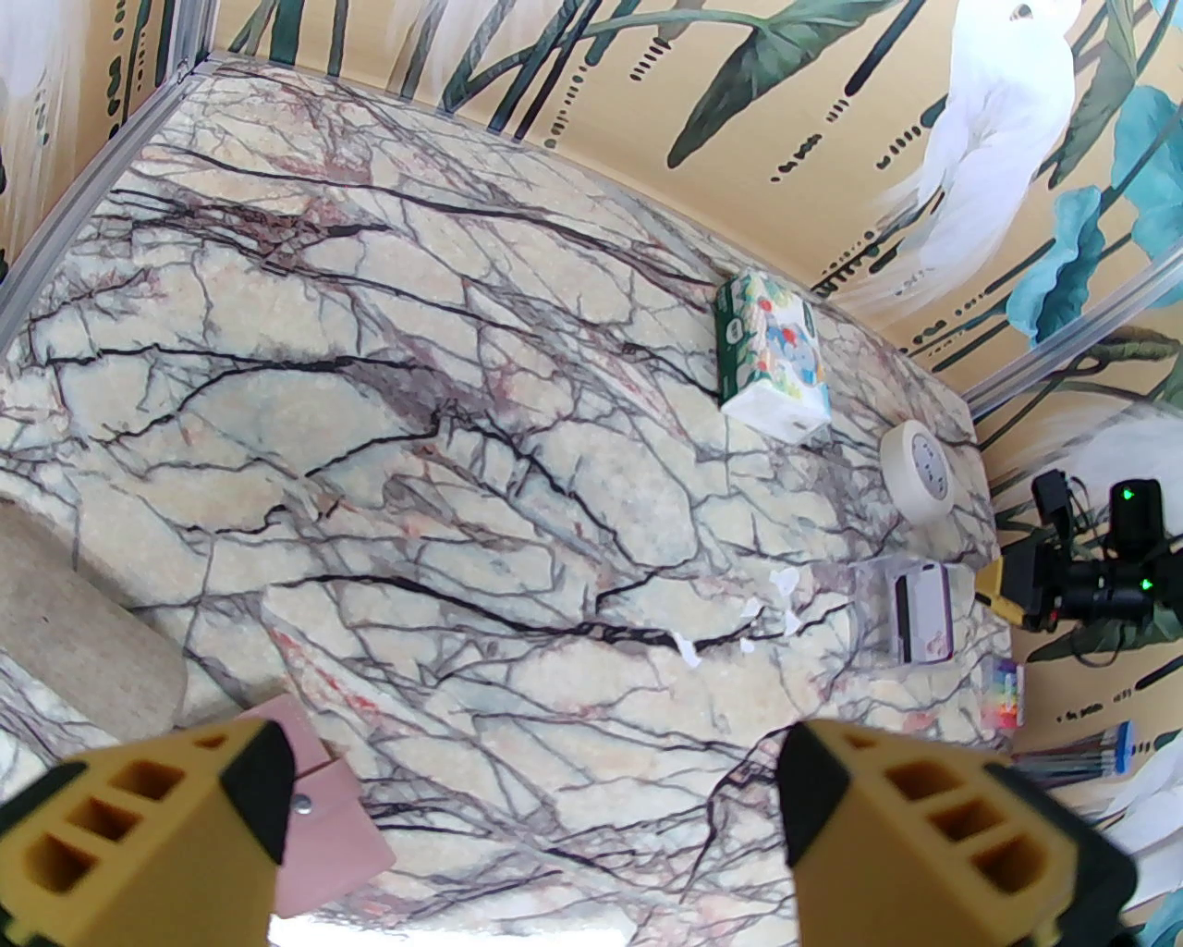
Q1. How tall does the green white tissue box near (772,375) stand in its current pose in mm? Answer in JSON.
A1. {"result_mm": 59}

